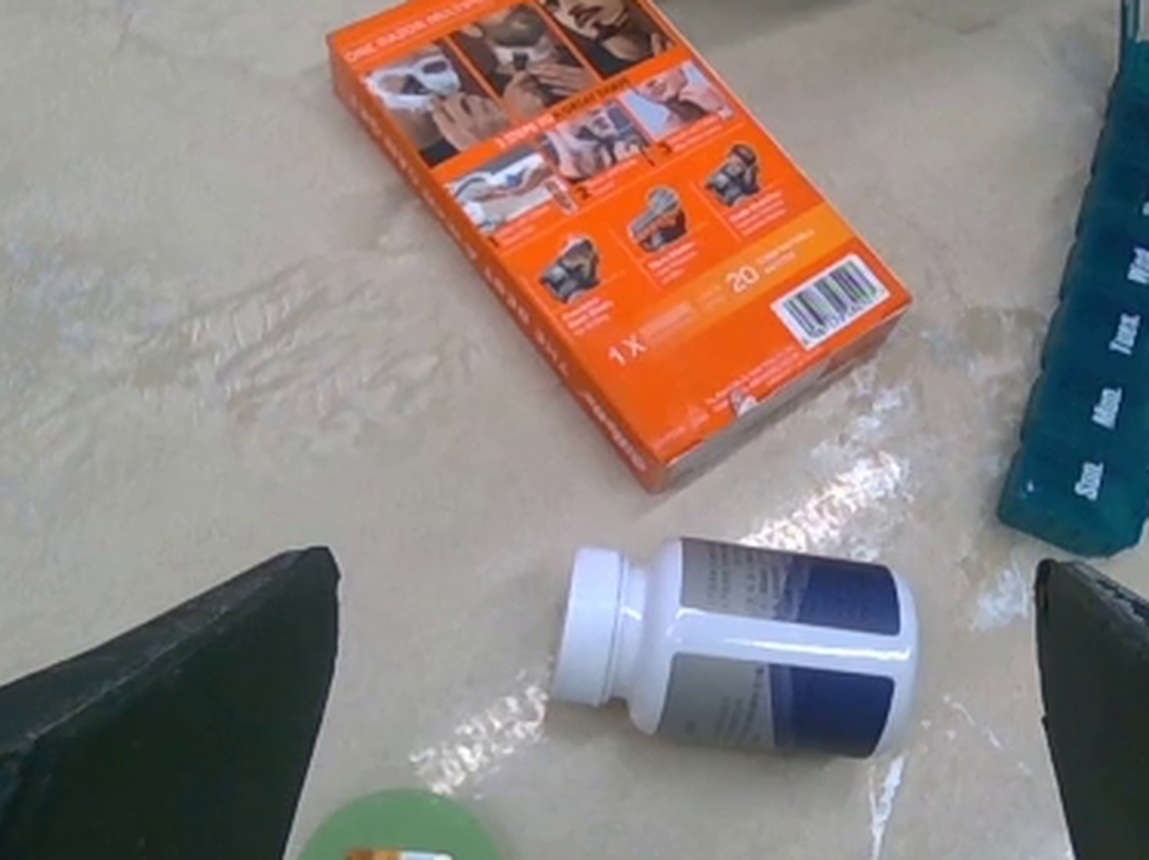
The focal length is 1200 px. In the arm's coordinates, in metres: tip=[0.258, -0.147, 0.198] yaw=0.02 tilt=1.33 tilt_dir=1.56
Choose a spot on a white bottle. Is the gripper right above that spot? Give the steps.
White bottle: at (732, 646)
Going straight down, the gripper lands at: (593, 812)
Error right in the image ≈ 0.029 m
Error up in the image ≈ 0.031 m
Image right, in the arm's axes = (cos(yaw), sin(yaw)) = (cos(0.02), sin(0.02)) = (1.000, 0.020)
Image up, in the arm's axes = (-sin(yaw), cos(yaw)) = (-0.020, 1.000)
Move = error right × image right + error up × image up = 0.029 × (1.000, 0.020) + 0.031 × (-0.020, 1.000) = (0.028, 0.032) m
New position = tip + move = (0.258, -0.147) + (0.028, 0.032) = (0.286, -0.115) m
Distance to move = √(0.028² + 0.032²) = 0.043 m
Lined up (within 0.02 m)? 0.043 ≥ 0.02, so no
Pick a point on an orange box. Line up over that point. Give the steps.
Orange box: at (643, 225)
Going straight down, the gripper lands at: (593, 812)
Error right in the image ≈ 0.003 m
Error up in the image ≈ 0.165 m
Image right, in the arm's axes = (cos(yaw), sin(yaw)) = (cos(0.02), sin(0.02)) = (1.000, 0.020)
Image up, in the arm's axes = (-sin(yaw), cos(yaw)) = (-0.020, 1.000)
Move = error right × image right + error up × image up = 0.003 × (1.000, 0.020) + 0.165 × (-0.020, 1.000) = (0.000, 0.165) m
New position = tip + move = (0.258, -0.147) + (0.000, 0.165) = (0.258, 0.018) m
Distance to move = √(0.000² + 0.165²) = 0.165 m
Lined up before moving (within 0.02 m)? 0.165 ≥ 0.02, so no
